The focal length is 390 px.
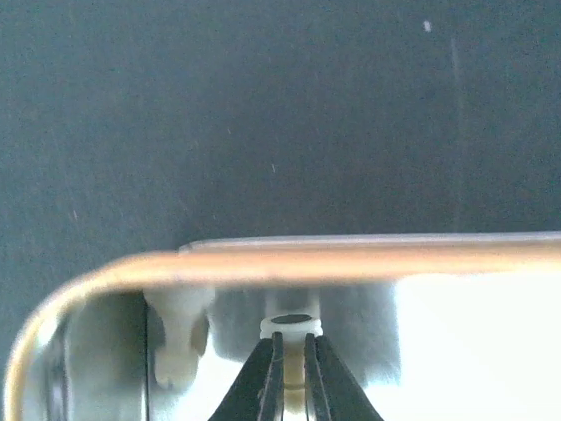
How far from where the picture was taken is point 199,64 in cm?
11.5

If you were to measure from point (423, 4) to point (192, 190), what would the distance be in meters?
0.085

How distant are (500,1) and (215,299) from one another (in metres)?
0.116

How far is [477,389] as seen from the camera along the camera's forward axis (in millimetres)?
104

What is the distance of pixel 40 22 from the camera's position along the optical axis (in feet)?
0.387

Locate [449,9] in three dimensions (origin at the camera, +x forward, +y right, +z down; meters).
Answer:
(0.111, 0.048, -0.057)

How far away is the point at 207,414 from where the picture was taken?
0.108 m

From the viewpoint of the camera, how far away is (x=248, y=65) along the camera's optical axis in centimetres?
11.4

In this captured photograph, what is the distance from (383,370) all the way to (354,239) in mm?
37

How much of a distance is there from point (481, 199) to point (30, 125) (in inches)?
5.23

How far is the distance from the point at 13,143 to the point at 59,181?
1.8 cm

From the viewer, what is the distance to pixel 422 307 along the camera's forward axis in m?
0.106

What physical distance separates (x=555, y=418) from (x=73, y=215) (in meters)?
0.145

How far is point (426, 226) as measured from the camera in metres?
0.109

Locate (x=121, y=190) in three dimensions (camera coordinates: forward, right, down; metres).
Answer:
(0.115, -0.046, -0.006)

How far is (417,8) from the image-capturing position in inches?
4.40

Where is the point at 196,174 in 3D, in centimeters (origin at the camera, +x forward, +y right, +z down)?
(11.4, -2.4, -1.0)

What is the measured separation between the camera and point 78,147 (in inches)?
4.56
